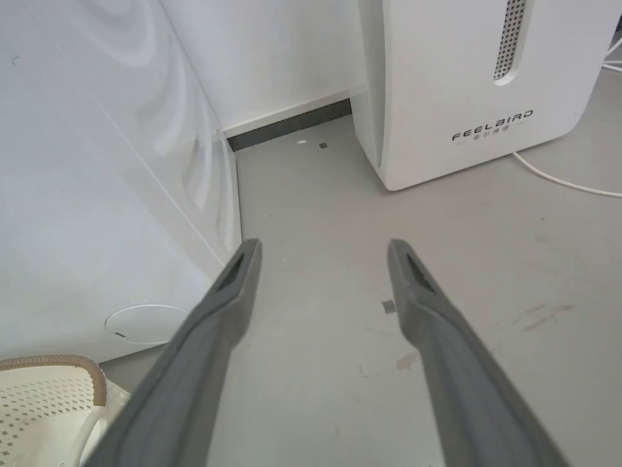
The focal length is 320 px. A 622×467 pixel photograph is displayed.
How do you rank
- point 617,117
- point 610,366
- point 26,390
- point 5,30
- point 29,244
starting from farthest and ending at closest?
1. point 617,117
2. point 26,390
3. point 610,366
4. point 29,244
5. point 5,30

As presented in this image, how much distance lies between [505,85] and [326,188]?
360 millimetres

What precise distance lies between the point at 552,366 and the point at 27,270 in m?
0.600

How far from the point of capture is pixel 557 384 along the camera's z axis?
1.184 ft

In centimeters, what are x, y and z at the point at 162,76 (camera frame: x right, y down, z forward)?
(-22.4, -23.7, 48.0)

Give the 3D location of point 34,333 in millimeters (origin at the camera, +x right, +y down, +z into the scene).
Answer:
(-355, 128, 405)

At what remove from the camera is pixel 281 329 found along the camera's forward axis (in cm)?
50.1

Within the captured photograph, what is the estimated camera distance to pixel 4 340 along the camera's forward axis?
0.405 meters

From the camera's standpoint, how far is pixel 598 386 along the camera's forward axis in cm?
34.7

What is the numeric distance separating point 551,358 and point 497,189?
30.1 centimetres

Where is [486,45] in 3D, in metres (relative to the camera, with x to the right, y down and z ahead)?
(0.234, -0.250, 0.411)

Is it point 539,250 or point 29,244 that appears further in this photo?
point 539,250

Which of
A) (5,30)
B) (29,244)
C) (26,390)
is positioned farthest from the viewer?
(26,390)

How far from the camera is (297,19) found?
0.655 m

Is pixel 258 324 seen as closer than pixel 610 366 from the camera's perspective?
No

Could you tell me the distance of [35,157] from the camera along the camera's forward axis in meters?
0.247

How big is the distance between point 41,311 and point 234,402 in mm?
266

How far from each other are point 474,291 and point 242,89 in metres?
0.650

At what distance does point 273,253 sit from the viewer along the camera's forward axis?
1.983 feet

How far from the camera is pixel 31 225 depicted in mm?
289

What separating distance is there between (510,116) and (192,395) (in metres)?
0.620

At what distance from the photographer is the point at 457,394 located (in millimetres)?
67

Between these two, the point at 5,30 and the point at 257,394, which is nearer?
the point at 5,30
